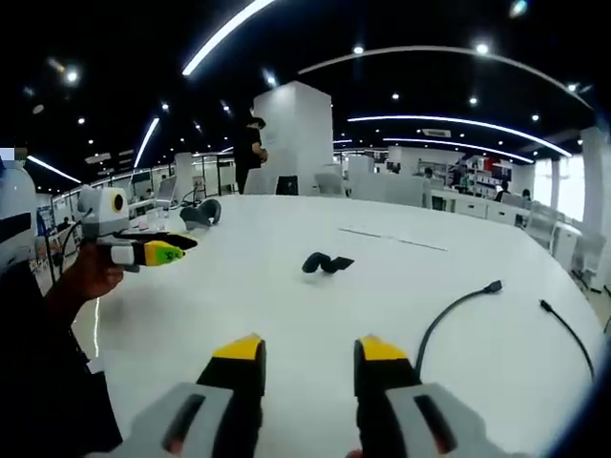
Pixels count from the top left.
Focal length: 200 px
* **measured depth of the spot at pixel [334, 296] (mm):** 256
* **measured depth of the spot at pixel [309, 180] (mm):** 3092
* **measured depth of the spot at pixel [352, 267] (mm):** 333
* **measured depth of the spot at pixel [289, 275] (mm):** 315
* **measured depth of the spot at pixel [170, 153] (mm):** 4897
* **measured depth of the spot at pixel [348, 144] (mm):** 5366
